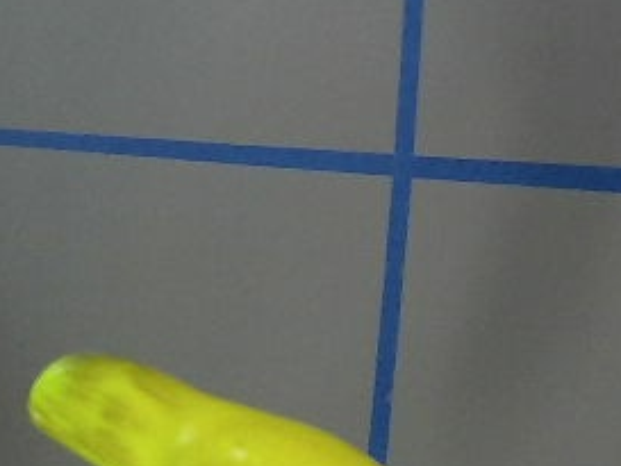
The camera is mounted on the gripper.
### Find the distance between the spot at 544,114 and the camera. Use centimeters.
approximately 42.5 cm

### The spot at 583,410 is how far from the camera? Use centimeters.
approximately 41.3 cm

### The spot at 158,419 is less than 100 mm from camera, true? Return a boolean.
false

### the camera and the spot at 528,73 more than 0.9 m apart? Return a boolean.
false

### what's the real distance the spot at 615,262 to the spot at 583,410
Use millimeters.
approximately 60 mm

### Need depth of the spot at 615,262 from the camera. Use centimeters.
approximately 40.7 cm

